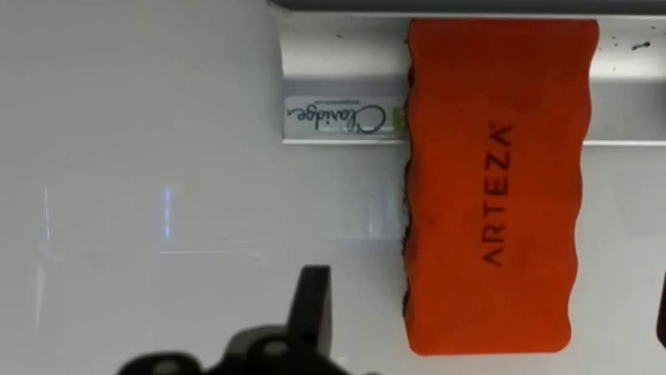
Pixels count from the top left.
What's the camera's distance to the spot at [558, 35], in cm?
17.7 centimetres.

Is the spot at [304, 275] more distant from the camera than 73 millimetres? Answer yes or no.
yes

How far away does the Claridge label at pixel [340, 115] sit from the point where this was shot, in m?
Around 0.228 metres.

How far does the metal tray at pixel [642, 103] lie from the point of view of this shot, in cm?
Around 22.5 centimetres.

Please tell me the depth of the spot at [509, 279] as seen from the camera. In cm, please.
Maybe 19.0 centimetres.

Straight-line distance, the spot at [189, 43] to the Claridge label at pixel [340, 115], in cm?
Roughly 6.9 centimetres.

